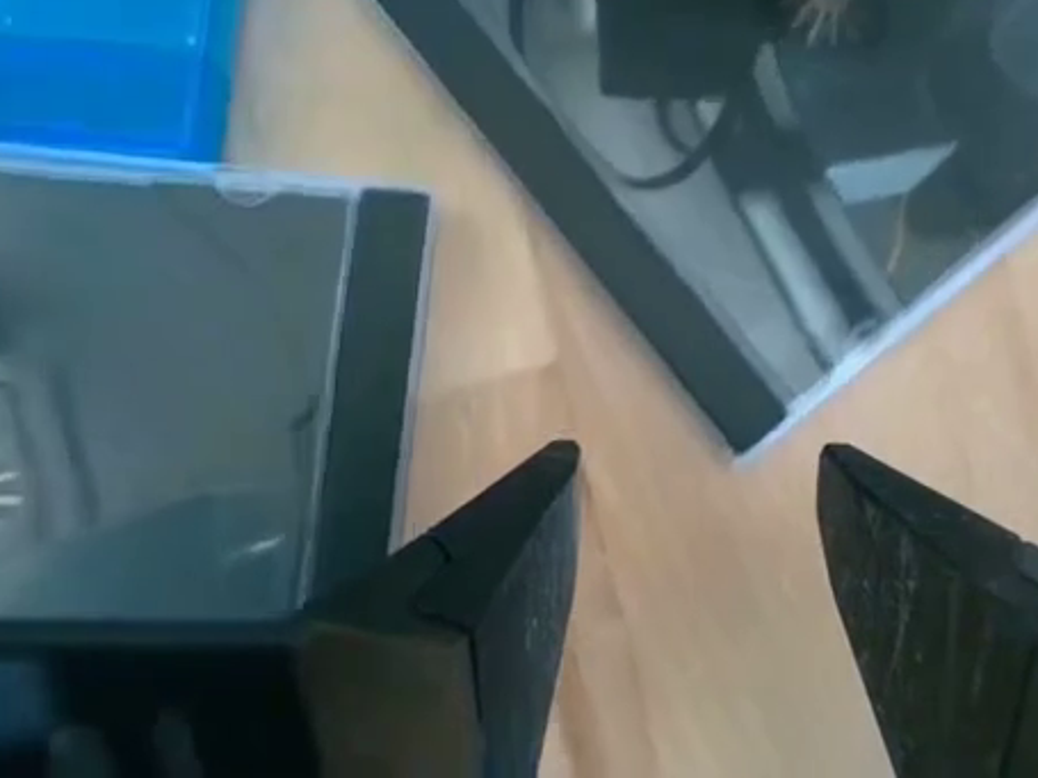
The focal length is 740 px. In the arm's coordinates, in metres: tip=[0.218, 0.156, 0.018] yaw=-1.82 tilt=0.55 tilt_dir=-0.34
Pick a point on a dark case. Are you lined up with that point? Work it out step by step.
Dark case: pixel (815, 174)
Spot straight below the gripper: (675, 496)
Gap right in the image ≈ 0.030 m
Gap up in the image ≈ 0.066 m
Image right, in the arm's axes = (cos(yaw), sin(yaw)) = (cos(-1.82), sin(-1.82)) = (-0.247, -0.969)
Image up, in the arm's axes = (-sin(yaw), cos(yaw)) = (0.969, -0.247)
Move = gap right × image right + gap up × image up = 0.030 × (-0.247, -0.969) + 0.066 × (0.969, -0.247) = (0.057, -0.045) m
New position = tip + move = (0.218, 0.156) + (0.057, -0.045) = (0.275, 0.111) m
Distance to move = √(0.057² + (-0.045)²) = 0.073 m
Lined up (within 0.02 m)? 0.073 ≥ 0.02, so no
